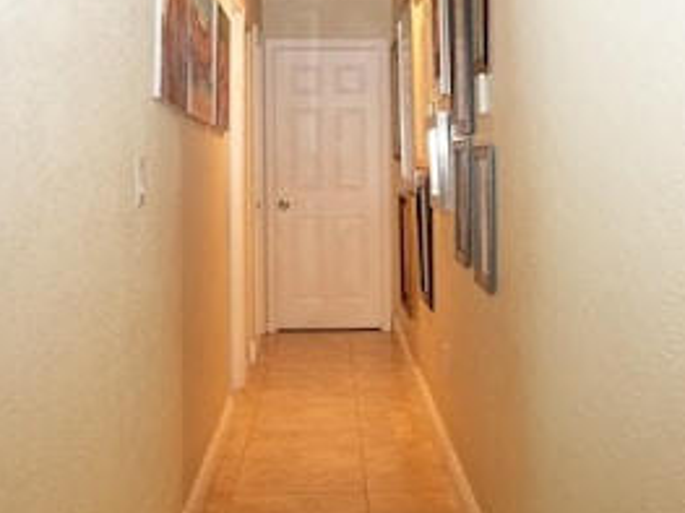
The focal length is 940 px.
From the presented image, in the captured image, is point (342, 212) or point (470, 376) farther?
point (342, 212)

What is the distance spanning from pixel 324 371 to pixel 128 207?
3.41 metres

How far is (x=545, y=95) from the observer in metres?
2.16

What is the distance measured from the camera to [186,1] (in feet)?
9.51

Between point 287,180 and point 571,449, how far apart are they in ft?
14.8

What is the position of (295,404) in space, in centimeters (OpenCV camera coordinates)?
(-23, 73, 481)

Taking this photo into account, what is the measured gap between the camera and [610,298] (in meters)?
2.05

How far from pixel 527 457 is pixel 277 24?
465cm

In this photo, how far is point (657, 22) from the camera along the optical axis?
76.2 inches

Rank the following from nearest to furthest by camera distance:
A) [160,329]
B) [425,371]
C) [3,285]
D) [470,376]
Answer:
[3,285]
[160,329]
[470,376]
[425,371]

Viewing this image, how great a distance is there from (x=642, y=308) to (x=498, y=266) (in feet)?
2.21

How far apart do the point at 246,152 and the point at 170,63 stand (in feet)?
9.57

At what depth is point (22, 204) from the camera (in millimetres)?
1486

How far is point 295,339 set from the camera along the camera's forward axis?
6372 millimetres

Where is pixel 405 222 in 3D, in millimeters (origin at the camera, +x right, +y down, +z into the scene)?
(392, -220, 5841)

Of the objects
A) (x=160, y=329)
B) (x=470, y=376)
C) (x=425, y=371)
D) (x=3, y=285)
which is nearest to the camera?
(x=3, y=285)

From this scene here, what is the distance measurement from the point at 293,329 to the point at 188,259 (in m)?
3.46

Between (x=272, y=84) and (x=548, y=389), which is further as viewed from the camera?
(x=272, y=84)

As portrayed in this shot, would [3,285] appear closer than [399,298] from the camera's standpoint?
Yes

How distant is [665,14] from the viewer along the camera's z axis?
1.93 metres

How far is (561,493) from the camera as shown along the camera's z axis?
2220mm

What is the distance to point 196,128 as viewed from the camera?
11.0ft

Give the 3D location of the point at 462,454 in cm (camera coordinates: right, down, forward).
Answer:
(43, 69, 341)
